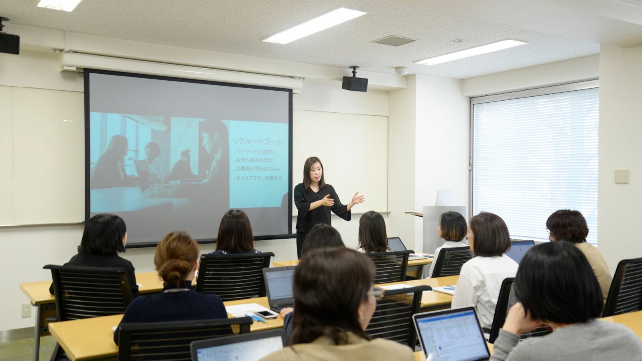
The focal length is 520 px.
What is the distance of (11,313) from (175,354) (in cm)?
393

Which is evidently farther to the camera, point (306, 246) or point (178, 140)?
point (178, 140)

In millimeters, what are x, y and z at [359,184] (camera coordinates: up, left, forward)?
(-59, -536, 7227)

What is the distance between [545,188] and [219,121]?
4180 millimetres

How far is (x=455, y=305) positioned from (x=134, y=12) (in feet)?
11.5

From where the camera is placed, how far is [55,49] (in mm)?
5000

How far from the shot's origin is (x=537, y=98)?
675 centimetres

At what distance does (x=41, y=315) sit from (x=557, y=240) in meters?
3.37

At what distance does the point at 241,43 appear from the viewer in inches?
215

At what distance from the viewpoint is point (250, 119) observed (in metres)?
6.12

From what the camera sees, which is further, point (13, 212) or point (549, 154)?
point (549, 154)

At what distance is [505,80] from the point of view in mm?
6926

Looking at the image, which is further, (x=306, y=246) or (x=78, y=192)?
(x=78, y=192)

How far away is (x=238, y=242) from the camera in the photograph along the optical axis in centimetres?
366

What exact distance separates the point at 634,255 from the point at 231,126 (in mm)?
4300

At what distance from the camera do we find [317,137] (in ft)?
22.4

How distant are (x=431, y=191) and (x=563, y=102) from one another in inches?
79.2

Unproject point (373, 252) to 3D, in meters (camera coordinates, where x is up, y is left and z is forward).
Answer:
(-0.50, -0.36, 3.57)

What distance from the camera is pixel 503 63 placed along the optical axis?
6426 millimetres

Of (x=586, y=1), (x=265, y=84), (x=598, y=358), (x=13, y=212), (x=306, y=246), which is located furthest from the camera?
(x=265, y=84)

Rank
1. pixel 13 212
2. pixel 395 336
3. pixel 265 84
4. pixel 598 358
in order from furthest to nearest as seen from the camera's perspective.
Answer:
1. pixel 265 84
2. pixel 13 212
3. pixel 395 336
4. pixel 598 358

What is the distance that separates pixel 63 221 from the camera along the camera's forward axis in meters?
5.19

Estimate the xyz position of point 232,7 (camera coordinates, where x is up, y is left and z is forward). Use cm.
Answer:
(143, 73, 426)
